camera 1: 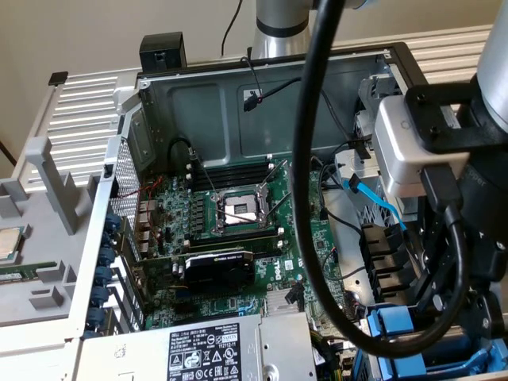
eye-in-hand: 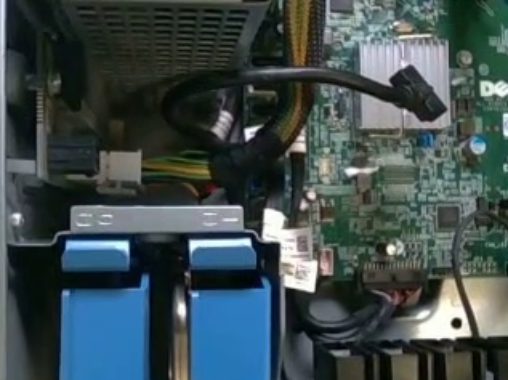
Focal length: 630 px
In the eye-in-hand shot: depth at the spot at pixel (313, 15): 23 centimetres
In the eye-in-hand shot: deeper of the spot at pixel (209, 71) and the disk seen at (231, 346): The spot at pixel (209, 71)
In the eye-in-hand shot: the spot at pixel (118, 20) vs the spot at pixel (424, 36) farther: The spot at pixel (424, 36)
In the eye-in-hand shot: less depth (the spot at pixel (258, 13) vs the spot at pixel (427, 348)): The spot at pixel (258, 13)
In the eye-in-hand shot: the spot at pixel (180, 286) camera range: 17 centimetres
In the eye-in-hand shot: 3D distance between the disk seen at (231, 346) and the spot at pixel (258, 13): 9 centimetres
